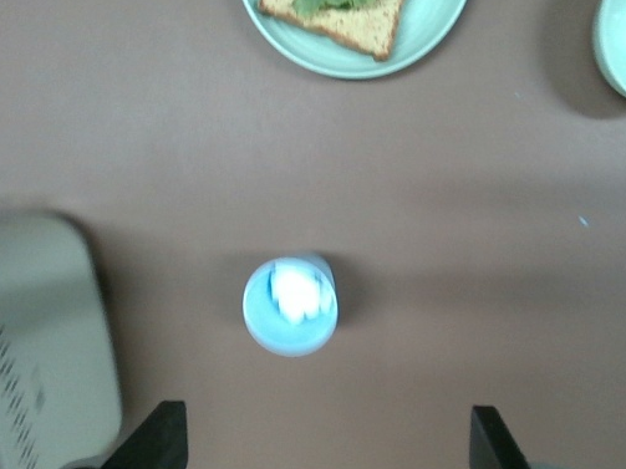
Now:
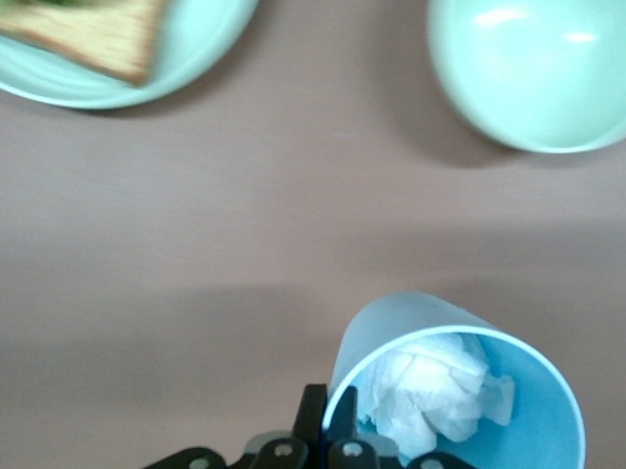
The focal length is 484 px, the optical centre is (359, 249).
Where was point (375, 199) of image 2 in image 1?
[535, 141]
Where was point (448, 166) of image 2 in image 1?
[590, 117]
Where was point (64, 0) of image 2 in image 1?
[349, 6]
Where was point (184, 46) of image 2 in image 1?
[413, 33]
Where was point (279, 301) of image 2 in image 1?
[464, 210]
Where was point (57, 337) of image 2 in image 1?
[318, 229]
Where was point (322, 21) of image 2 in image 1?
[508, 11]
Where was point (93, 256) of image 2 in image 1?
[344, 176]
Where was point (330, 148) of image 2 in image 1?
[506, 104]
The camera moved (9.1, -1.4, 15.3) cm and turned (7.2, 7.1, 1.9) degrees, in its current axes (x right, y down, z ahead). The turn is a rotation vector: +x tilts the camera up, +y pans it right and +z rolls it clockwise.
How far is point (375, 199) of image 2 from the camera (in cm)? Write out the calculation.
Match in image 1: (535, 141)
Lens distortion: small
Without the rotation = (535, 141) rotated by (-7.2, -7.1, -1.9) degrees = (464, 202)
Shift in x = 464 - 375 = 89 px
Pixels from centre = 464 - 359 = 105 px
Depth = (focal length * move right - pixels from centre * move ahead) / shift = (484 * 9.1 - 105 * 15.3) / 89 = (4404.4 - 1606.5) / 89 = 2797.9 / 89 = 31.4 cm
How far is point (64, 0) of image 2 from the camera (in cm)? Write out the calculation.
Match in image 1: (349, 6)
Lens distortion: small
Without the rotation = (349, 6) rotated by (-7.2, -7.1, -1.9) degrees = (284, 77)
Shift in x = 284 - 64 = 220 px
Pixels from centre = 284 - 359 = -75 px
Depth = (focal length * move right - pixels from centre * move ahead) / shift = (484 * 9.1 - (-75) * 15.3) / 220 = (4404.4 - (-1147.5)) / 220 = 5551.9 / 220 = 25.2 cm
